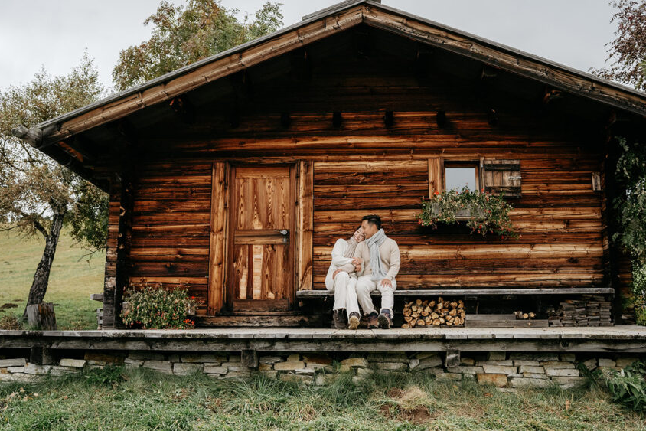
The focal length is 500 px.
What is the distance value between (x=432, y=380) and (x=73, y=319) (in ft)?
36.3

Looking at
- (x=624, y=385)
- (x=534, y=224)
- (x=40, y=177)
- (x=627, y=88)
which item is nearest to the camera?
(x=624, y=385)

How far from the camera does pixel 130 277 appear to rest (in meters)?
7.26

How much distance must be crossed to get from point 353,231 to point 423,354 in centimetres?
216

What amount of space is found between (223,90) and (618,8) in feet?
31.7

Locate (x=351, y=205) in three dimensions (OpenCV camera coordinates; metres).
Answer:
(0.42, -0.15, 7.22)

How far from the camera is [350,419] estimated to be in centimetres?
475

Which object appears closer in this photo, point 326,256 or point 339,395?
point 339,395

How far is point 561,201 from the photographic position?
7.06 metres

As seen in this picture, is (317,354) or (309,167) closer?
(317,354)

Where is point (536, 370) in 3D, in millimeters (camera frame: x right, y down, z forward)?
(2367, 1716, 5510)

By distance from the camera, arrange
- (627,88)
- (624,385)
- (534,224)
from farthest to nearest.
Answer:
(534,224)
(627,88)
(624,385)

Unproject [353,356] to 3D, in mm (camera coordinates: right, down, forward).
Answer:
(348, 1570, 5606)

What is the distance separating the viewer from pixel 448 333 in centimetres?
533

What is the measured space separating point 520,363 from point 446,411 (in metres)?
1.20

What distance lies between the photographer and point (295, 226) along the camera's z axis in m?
7.25

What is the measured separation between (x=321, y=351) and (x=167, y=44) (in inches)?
738

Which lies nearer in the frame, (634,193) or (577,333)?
(577,333)

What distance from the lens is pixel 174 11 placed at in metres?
21.8

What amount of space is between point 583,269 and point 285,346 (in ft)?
14.2

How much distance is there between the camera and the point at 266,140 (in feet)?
24.2

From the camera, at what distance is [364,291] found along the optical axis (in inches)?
249

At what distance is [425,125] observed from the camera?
23.9 feet
